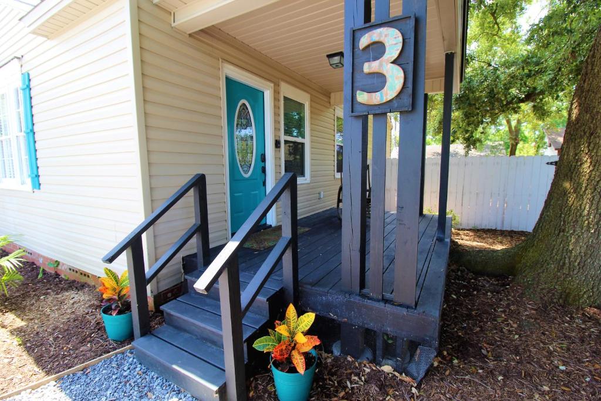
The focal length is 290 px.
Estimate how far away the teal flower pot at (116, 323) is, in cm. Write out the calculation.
Edges: (110, 304), (110, 339)
Real size ≈ 27.6 cm
Size in pixels = 339 - 304 = 35 px
Depth = focal length * real size / size in pixels = 290 * 27.6 / 35 = 228.7 cm
